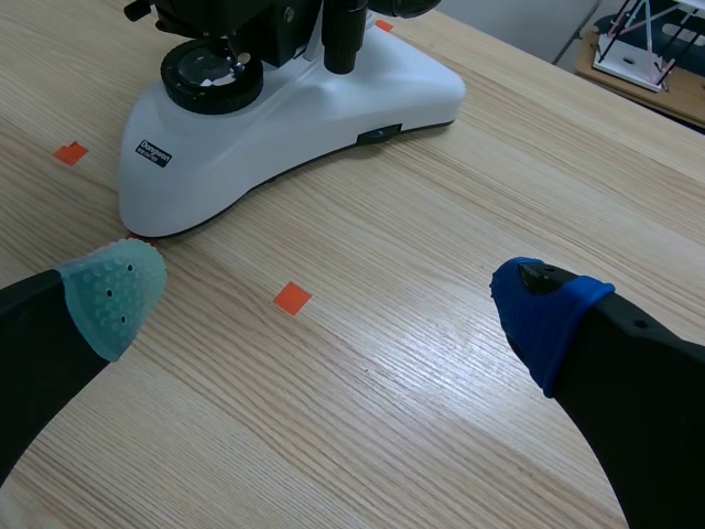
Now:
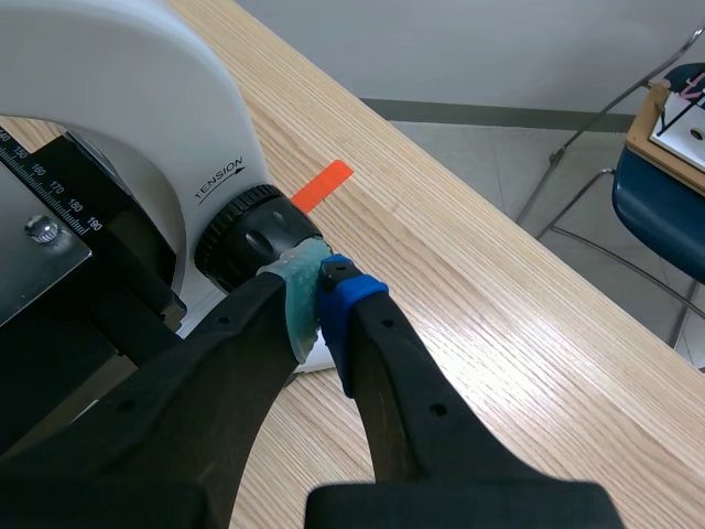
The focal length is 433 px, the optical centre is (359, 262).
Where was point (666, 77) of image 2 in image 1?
[595, 24]
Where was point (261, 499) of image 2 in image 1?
[391, 219]
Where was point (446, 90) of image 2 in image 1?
hidden
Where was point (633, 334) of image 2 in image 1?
[634, 109]
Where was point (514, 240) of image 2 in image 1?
[528, 61]
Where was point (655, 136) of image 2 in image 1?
[597, 63]
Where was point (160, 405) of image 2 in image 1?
on the gripper
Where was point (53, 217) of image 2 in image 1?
out of view
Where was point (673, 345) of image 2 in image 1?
hidden
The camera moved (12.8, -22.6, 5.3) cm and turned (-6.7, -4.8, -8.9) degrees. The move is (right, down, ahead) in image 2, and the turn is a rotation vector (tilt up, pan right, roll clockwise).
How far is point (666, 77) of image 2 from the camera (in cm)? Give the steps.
In image 1: (595, 24)
Lens distortion: small
Without the rotation = (595, 24) rotated by (6.7, 4.8, 8.9) degrees = (708, -14)
Parallax in y = -14 − 77 = -91 px
Pixels from centre = -14 − 262 = -276 px
Depth = (focal length × move down − pixels from centre × move ahead) / parallax = (433 × (-22.6) − (-276) × 5.3) / (-91) = (-9785.8 − (-1462.8)) / (-91) = -8323 / (-91) = 91.5 cm
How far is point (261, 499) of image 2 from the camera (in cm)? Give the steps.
In image 1: (391, 219)
Lens distortion: small
Without the rotation = (391, 219) rotated by (6.7, 4.8, 8.9) degrees = (439, 175)
Parallax in y = 175 − 499 = -324 px
Pixels from centre = 175 − 262 = -87 px
Depth = (focal length × move down − pixels from centre × move ahead) / parallax = (433 × (-22.6) − (-87) × 5.3) / (-324) = (-9785.8 − (-461.1)) / (-324) = -9324.7 / (-324) = 28.8 cm
